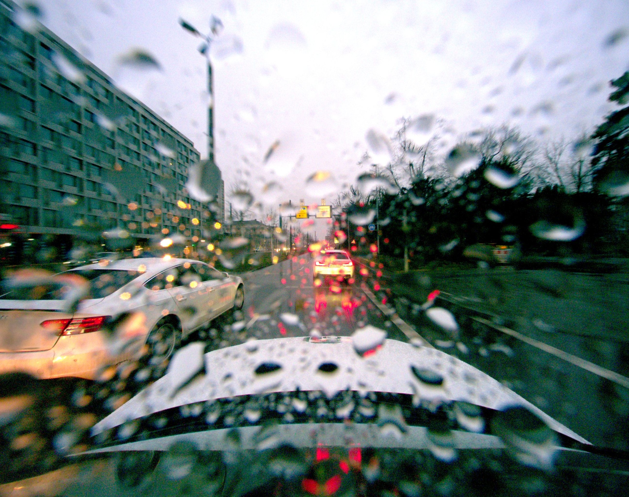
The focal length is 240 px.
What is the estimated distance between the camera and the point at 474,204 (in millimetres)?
38071

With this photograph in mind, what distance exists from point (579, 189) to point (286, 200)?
30422mm

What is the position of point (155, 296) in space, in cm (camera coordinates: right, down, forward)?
(-213, 64, 307)

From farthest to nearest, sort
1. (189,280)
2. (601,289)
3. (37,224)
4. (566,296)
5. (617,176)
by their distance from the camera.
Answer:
(617,176) > (37,224) > (601,289) > (566,296) > (189,280)

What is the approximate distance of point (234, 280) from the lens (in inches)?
211

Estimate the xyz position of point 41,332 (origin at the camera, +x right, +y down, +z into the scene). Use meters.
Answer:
(-2.25, 0.68, 1.90)

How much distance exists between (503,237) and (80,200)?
69.1m

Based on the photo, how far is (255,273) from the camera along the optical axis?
14.8 meters

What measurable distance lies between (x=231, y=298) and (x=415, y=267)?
477 inches

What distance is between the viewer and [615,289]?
7504 mm

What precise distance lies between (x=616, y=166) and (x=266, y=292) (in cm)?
4004

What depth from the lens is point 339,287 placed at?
383 inches

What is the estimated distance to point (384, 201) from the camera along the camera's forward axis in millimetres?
22654

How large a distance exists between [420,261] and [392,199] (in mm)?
7946

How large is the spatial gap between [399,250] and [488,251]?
21.5ft

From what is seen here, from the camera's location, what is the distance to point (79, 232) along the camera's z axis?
36458mm

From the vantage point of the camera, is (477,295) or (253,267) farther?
(253,267)

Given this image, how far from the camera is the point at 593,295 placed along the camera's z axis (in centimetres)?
686

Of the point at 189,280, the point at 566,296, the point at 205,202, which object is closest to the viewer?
the point at 189,280

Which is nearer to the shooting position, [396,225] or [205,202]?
[205,202]

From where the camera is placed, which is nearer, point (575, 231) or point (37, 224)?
point (37, 224)

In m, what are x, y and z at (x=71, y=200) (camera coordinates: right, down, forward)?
(-37.21, -6.87, 35.36)

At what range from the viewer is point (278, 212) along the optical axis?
107 feet
